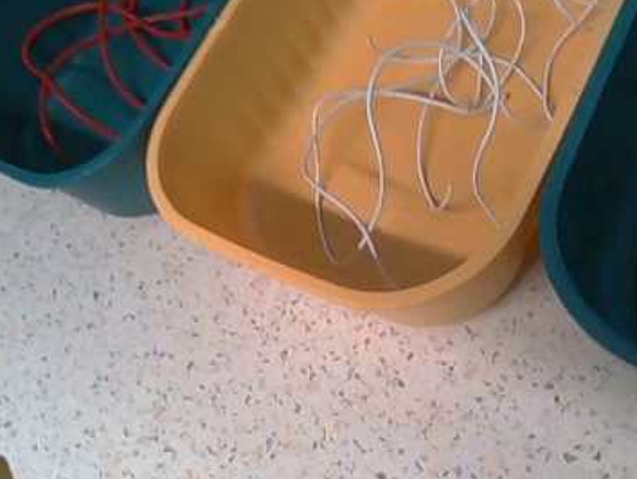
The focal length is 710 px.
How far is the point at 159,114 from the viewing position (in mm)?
307

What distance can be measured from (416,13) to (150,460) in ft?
0.811

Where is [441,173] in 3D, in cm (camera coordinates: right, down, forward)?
(5.5, -2.9, 31.0)

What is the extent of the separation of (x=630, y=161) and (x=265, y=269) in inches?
5.87

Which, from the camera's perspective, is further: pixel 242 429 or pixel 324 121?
pixel 324 121

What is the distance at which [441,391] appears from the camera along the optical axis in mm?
276

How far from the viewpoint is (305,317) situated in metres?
0.312

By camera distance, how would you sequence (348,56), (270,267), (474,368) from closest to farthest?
(270,267) < (474,368) < (348,56)

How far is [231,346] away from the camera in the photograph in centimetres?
32.0

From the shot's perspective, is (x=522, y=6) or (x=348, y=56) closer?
(x=522, y=6)

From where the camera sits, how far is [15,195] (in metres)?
0.418

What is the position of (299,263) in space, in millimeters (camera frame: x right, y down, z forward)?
(-8, 11, 318)

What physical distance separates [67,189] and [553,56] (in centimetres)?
22.7

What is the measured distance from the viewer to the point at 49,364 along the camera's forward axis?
14.03 inches

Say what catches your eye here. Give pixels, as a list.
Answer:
- orange tray (371, 285)

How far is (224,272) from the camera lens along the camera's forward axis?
1.110 ft

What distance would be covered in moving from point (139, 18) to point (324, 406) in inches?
10.12

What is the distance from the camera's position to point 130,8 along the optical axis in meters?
0.438
